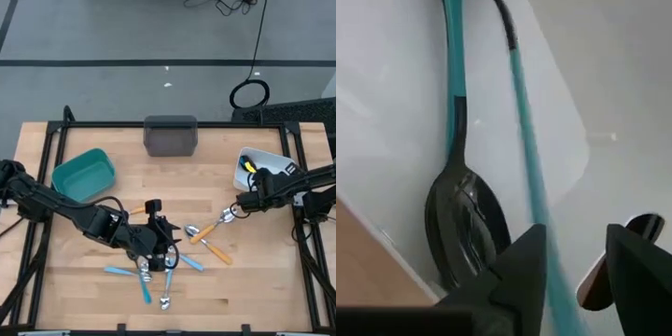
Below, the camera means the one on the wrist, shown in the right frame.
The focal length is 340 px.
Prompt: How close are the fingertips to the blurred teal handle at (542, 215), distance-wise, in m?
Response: The blurred teal handle at (542, 215) is 0.079 m away.

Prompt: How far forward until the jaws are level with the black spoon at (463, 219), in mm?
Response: Estimated 26 mm.

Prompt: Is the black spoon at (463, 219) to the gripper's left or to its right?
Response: left

